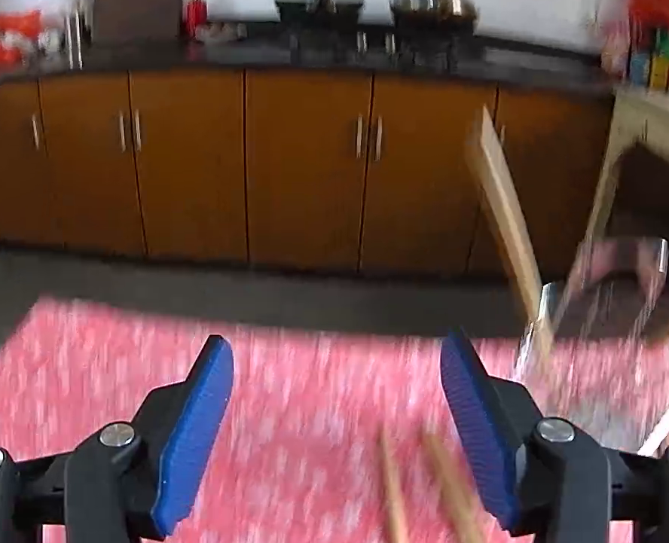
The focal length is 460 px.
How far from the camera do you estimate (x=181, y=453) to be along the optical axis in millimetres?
81

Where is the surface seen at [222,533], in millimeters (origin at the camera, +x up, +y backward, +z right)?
(-178, -272, -74)

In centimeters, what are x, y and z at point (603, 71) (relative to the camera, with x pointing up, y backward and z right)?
(82.0, -160.3, 114.8)

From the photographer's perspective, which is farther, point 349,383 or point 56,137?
point 56,137

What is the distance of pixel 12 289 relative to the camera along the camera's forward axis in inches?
55.16

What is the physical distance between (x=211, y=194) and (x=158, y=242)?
0.292 metres

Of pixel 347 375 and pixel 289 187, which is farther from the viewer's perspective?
pixel 289 187

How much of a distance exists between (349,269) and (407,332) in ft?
1.079

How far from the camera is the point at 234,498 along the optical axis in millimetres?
296

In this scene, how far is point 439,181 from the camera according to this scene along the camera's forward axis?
4.623 ft

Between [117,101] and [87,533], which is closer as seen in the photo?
[87,533]

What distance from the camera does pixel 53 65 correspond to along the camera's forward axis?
1.286 metres

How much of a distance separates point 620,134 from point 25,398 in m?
1.507

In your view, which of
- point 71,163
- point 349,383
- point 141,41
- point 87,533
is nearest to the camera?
point 87,533

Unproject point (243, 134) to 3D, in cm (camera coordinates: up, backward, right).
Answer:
(41.0, -134.3, -27.6)

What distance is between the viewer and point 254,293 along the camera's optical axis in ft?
5.020

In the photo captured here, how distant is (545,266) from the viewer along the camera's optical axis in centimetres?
157.9

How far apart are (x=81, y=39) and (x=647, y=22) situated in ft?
8.010

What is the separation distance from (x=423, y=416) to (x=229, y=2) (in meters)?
1.786

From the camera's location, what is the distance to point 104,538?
5.5cm

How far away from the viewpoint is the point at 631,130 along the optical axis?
1.107 meters

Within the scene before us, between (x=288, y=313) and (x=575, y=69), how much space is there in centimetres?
144.5

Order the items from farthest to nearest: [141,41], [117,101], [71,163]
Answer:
1. [141,41]
2. [71,163]
3. [117,101]
